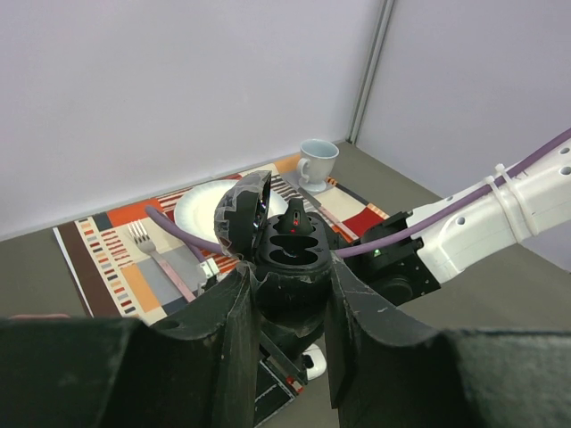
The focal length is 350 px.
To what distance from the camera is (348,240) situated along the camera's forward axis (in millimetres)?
675

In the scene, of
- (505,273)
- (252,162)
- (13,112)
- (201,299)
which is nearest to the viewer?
(201,299)

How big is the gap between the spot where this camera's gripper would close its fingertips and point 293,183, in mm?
656

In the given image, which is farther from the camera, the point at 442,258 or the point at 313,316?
the point at 442,258

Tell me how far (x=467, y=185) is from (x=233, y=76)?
2.017ft

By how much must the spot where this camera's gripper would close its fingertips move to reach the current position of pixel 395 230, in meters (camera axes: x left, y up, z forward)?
(-0.106, 0.003, 0.203)

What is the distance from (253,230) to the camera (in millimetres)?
100

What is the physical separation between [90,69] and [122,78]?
0.162 feet

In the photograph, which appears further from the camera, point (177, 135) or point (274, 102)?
point (274, 102)

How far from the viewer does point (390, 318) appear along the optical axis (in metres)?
0.078

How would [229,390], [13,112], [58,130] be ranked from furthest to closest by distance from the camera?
1. [58,130]
2. [13,112]
3. [229,390]

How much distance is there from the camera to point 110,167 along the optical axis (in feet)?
2.114

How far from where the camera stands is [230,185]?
70.6cm

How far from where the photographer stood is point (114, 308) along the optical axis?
48.9 centimetres

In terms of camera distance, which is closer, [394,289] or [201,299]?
[201,299]

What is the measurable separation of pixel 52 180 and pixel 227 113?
0.354m

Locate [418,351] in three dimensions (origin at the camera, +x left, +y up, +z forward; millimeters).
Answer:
(-14, -15, 39)

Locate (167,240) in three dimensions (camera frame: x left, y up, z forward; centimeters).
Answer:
(21.4, -4.5, 60.6)

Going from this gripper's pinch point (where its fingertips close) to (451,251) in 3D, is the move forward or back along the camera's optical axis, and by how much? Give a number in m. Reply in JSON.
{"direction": "forward", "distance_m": 0.166}

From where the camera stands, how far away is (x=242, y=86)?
2.414ft

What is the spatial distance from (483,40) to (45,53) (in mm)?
812

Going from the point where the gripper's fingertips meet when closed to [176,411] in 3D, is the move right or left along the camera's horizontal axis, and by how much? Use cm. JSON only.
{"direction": "left", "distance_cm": 1.7}

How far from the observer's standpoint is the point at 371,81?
0.974 m

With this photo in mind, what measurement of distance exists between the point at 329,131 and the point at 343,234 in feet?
1.405

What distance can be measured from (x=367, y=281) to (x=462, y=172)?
0.654 meters

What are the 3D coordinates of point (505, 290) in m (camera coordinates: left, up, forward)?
(-0.392, -0.138, 0.629)

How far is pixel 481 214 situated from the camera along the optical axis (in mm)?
301
